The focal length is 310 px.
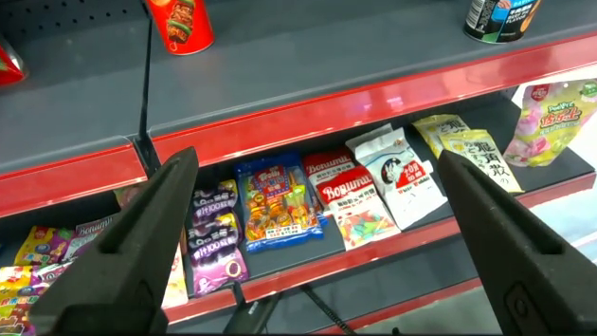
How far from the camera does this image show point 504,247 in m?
0.087

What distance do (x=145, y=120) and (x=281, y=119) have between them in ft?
0.466

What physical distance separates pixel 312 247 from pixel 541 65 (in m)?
0.465

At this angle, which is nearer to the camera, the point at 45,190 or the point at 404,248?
the point at 45,190

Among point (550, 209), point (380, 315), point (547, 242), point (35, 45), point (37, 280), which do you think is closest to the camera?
point (547, 242)

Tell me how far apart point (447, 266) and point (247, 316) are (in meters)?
0.640

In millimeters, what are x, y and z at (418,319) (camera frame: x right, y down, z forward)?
(384, 485, 971)

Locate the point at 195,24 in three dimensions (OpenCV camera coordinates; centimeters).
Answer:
(-12.6, -17.5, 37.7)

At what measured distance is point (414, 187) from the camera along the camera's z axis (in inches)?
26.45

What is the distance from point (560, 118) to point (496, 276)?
2.498 ft

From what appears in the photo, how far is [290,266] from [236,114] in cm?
39.5

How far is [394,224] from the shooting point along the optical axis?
2.123 feet

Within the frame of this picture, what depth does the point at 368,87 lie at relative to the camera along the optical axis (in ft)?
1.057

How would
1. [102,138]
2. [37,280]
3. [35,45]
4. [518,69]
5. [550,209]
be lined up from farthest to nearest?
[550,209] → [37,280] → [35,45] → [518,69] → [102,138]

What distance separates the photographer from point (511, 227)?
87 millimetres

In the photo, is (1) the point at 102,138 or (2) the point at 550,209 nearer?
(1) the point at 102,138

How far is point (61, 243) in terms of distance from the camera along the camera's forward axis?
2.276ft

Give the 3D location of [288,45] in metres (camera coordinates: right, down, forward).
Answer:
(-0.012, -0.152, 0.384)

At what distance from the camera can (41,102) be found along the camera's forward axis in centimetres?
35.3

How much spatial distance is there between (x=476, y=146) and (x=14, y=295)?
1.085m

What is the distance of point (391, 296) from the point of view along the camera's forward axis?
932mm

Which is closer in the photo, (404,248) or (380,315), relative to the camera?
(404,248)

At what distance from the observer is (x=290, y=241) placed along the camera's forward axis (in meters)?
0.622
